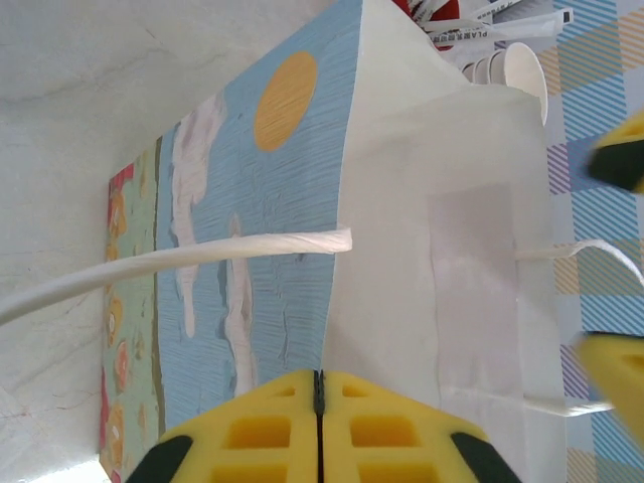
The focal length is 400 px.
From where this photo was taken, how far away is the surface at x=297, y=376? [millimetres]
Somewhere near 84 millimetres.

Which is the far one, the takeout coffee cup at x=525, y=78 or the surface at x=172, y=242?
My answer is the takeout coffee cup at x=525, y=78.

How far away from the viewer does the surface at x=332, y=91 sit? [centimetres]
9.8 centimetres.

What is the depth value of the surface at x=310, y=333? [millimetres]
It's roughly 100 millimetres from the lens.

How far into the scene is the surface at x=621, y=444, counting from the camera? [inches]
The depth is 24.4 inches.

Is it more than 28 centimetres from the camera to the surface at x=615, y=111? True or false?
true

